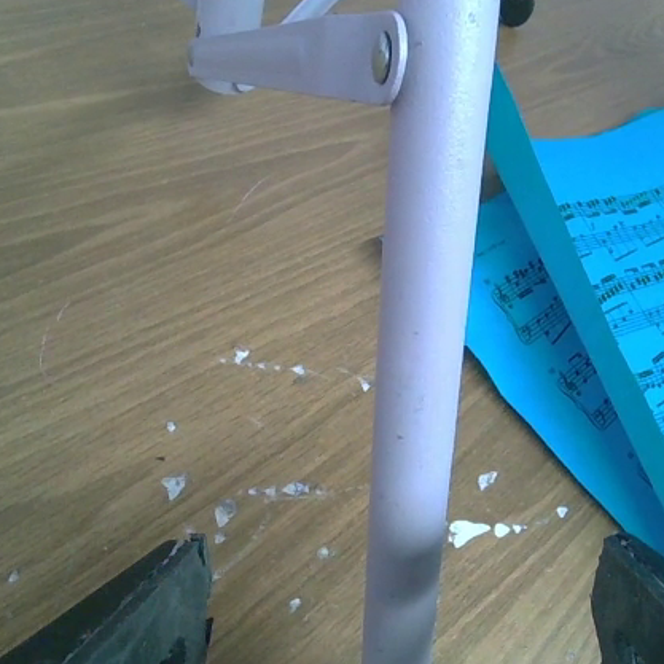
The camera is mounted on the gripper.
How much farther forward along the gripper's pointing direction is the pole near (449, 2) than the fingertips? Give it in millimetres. 8 millimetres.
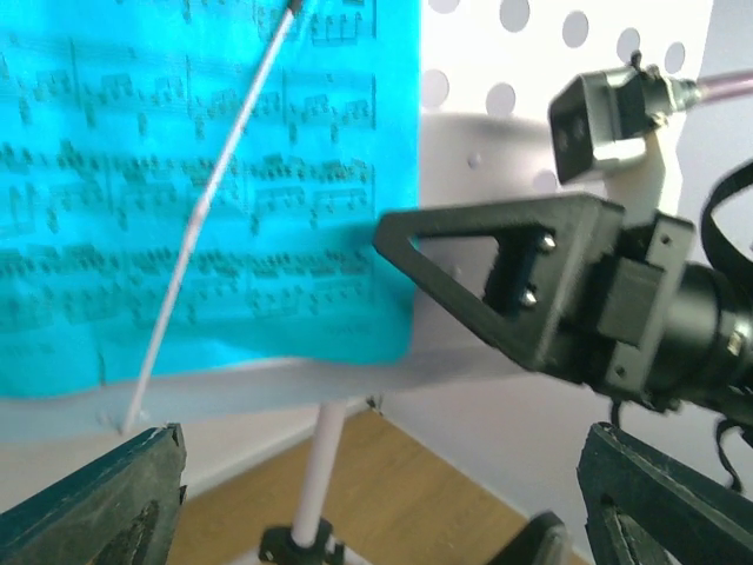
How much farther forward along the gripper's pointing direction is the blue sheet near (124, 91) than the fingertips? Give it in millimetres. 119 millimetres.
